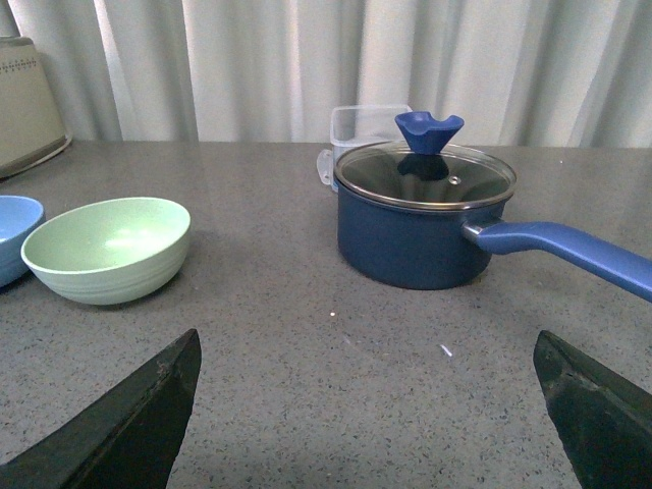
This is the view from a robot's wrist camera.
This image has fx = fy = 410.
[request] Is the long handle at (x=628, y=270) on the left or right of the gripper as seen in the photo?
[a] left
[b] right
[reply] b
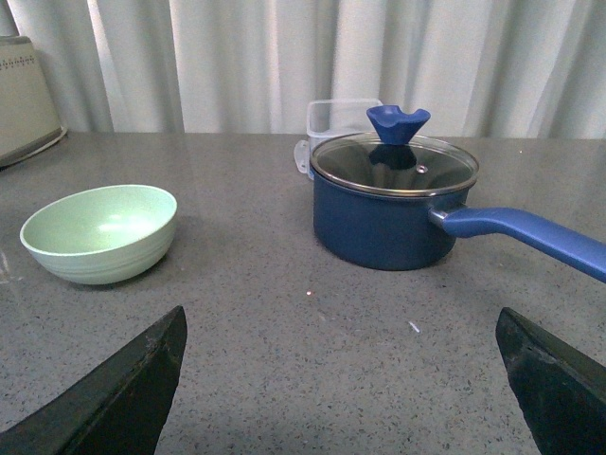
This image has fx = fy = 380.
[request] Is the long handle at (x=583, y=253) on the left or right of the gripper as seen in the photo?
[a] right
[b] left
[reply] a
